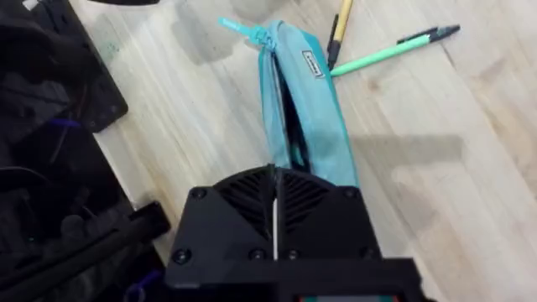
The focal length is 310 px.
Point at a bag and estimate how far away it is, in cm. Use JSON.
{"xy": [303, 109], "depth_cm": 29.1}
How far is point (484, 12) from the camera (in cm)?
33.4
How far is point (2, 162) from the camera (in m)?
1.554
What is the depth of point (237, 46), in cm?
39.3
